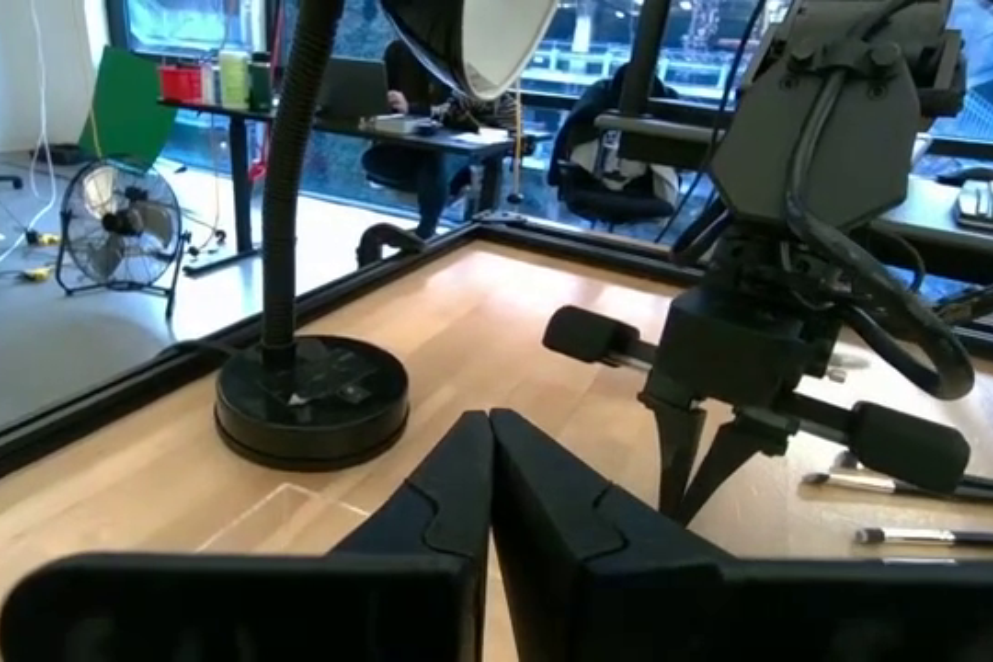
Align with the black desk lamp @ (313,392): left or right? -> Left
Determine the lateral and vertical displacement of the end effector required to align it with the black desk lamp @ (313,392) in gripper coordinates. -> Left by 79mm, down by 103mm
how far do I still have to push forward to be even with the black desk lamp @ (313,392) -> Around 237mm
